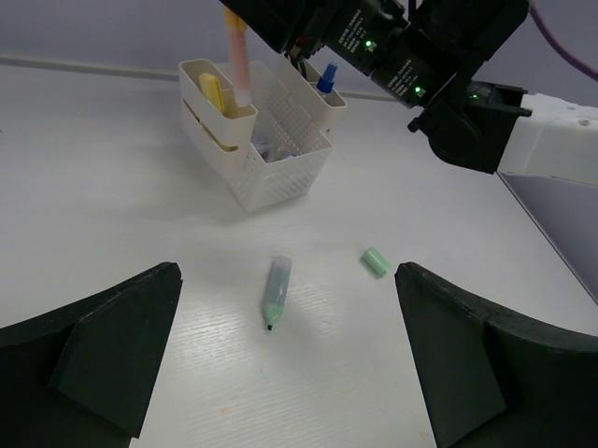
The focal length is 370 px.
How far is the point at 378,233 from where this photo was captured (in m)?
0.59

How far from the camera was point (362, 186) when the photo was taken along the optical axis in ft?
2.11

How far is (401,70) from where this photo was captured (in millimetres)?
309

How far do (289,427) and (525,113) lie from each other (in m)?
0.37

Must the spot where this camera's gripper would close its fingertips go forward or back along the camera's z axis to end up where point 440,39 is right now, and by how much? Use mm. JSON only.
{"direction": "forward", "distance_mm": 132}

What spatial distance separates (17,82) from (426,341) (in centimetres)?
64.0

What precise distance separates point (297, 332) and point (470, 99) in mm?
309

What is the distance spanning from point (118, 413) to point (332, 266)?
42.8cm

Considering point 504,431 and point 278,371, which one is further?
point 278,371

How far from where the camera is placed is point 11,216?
0.40 m

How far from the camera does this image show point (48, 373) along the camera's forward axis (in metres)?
0.07

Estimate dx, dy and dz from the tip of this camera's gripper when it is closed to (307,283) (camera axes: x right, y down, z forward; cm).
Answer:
(1.4, 5.6, 33.9)

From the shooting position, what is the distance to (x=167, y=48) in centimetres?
62.8

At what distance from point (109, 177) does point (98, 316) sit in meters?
0.44

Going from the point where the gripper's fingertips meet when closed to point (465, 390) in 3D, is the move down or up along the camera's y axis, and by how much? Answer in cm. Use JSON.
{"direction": "down", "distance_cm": 2.4}

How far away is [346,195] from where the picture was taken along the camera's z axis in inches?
24.19

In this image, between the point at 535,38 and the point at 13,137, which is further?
the point at 535,38

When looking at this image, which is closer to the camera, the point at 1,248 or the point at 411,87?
the point at 411,87

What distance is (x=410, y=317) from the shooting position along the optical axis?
0.449 ft

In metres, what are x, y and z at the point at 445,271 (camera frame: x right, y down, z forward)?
(0.234, 0.069, 0.595)

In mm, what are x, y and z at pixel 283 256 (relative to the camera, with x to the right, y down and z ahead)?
(-25, 37, 501)

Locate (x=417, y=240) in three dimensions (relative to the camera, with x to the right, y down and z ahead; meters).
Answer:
(0.194, 0.019, 0.613)

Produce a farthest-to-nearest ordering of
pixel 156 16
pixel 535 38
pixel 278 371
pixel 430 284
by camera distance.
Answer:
pixel 535 38 → pixel 156 16 → pixel 278 371 → pixel 430 284

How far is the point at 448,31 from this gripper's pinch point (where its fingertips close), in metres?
0.24

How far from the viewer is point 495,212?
0.75 metres

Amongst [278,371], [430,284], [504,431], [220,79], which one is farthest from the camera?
[220,79]
